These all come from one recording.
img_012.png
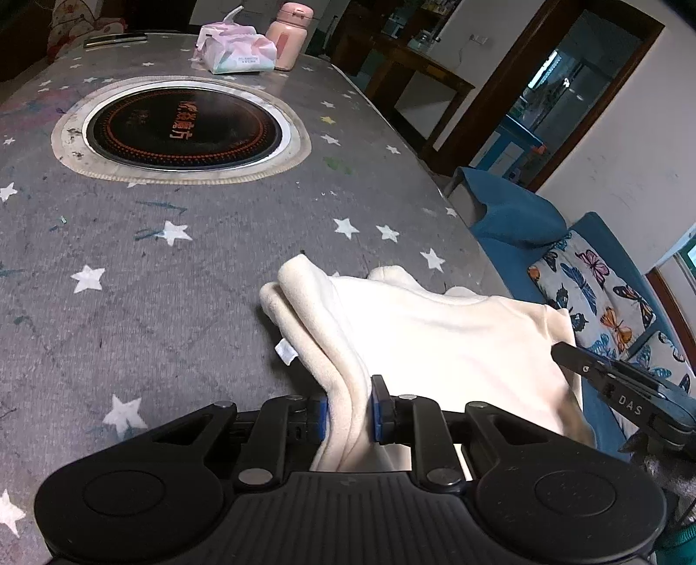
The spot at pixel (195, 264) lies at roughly 7.5in from the camera.
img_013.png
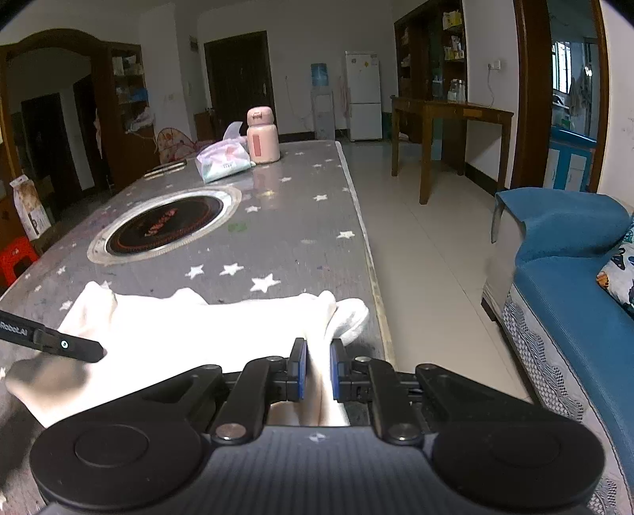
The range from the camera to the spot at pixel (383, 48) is 139.7in.
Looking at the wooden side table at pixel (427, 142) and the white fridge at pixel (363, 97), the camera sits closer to the wooden side table.
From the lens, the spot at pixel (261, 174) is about 25.6in away.
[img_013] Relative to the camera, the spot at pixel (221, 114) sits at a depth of 162.2in.
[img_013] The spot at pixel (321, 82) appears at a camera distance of 152.3in.
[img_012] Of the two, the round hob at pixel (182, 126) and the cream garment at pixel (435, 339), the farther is the round hob.
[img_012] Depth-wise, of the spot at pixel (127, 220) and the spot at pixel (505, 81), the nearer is the spot at pixel (127, 220).
